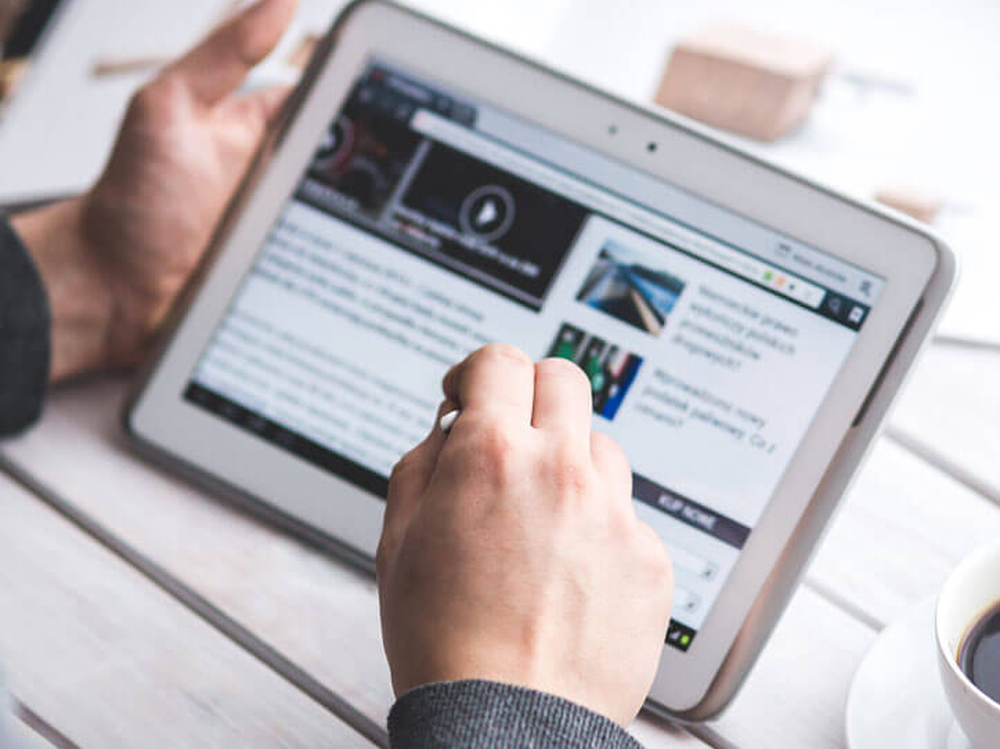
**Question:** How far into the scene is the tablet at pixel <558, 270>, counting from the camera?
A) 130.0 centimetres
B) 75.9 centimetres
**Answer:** B

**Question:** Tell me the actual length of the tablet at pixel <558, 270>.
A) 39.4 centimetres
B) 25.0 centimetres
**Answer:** B

